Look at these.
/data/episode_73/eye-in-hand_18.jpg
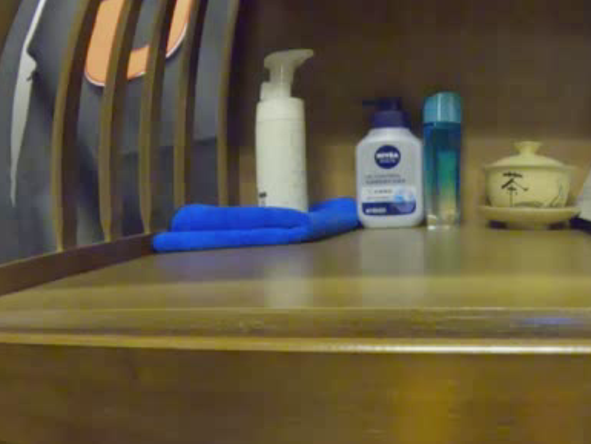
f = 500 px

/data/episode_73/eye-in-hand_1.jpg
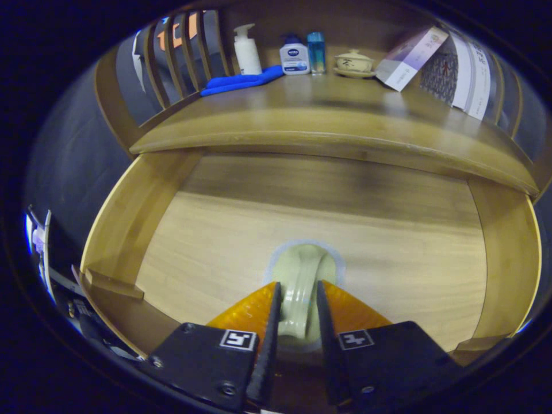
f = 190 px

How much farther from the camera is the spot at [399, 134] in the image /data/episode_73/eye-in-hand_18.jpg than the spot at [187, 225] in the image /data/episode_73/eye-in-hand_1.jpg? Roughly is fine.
20 cm
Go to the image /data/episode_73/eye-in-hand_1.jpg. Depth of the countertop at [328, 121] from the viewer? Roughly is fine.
13 cm
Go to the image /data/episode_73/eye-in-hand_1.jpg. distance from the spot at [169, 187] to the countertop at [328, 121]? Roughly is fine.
26 cm
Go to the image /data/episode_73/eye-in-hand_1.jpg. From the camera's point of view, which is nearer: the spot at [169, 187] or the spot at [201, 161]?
The spot at [169, 187]
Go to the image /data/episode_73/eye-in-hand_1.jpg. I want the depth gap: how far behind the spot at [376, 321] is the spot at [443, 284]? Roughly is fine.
5 cm
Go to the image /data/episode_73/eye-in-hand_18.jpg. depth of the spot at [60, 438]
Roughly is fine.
17 cm
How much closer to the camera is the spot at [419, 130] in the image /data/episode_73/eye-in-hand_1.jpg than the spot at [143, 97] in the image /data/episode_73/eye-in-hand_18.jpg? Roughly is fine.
28 cm
